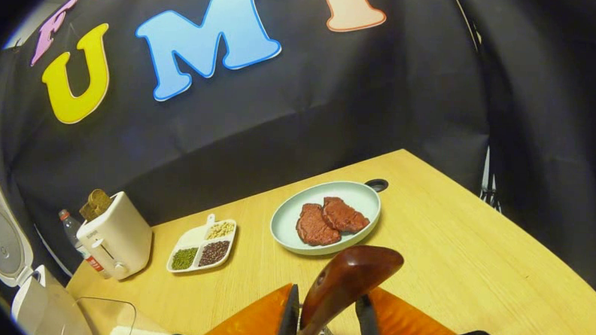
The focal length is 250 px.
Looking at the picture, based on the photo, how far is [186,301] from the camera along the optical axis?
317 mm

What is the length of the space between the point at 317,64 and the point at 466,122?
1.455ft

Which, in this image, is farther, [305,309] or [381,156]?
[381,156]

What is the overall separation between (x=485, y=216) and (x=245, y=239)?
42.5 centimetres

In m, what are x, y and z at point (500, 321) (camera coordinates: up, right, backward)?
(-0.172, 0.197, -0.124)

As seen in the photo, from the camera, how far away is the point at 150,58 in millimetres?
486

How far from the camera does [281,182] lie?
61.5 cm

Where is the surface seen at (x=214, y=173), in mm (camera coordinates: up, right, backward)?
(-15, -215, -600)

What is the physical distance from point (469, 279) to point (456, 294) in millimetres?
29

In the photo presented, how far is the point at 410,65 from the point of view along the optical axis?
519mm

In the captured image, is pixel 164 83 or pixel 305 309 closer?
pixel 305 309

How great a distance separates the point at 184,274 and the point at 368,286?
43.2 centimetres

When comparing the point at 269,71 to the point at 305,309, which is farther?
the point at 269,71

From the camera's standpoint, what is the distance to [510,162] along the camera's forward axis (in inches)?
18.86

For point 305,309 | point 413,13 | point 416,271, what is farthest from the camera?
point 413,13

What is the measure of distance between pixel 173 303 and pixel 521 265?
20.77 inches

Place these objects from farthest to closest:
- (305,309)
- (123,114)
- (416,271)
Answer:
(123,114)
(416,271)
(305,309)

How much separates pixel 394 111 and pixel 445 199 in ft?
1.008

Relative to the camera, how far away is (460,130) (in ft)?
1.829

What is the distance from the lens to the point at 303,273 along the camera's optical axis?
313 millimetres

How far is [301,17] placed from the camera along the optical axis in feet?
1.588

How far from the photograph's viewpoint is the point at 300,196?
485 millimetres

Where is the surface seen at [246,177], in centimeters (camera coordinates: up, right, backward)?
(-2.7, -13.1, -60.6)
